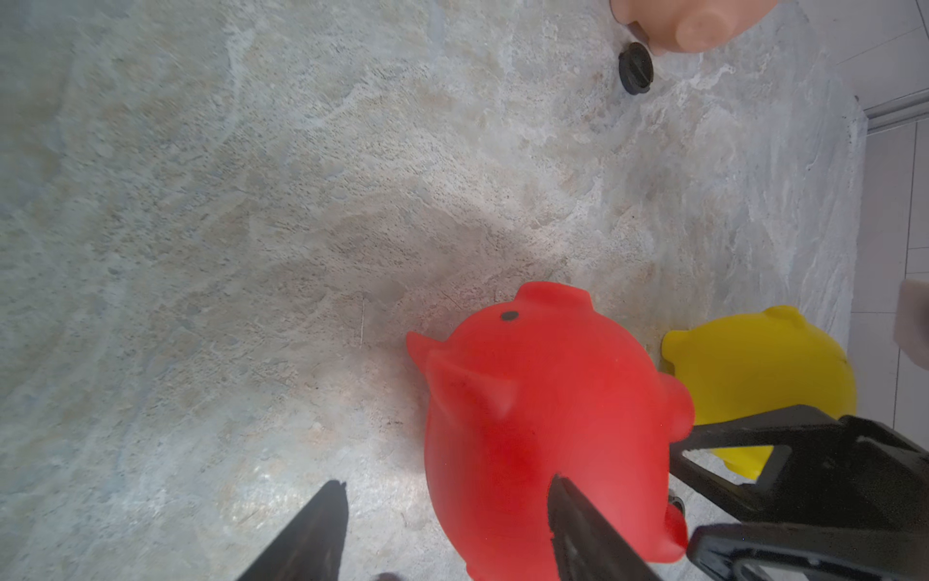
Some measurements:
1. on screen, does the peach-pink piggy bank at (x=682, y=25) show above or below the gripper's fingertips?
above
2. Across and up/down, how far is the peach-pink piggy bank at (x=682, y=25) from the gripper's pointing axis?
15.5 cm right, 14.6 cm up
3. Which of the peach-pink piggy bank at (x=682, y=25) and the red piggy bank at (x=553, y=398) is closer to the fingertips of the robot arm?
the red piggy bank
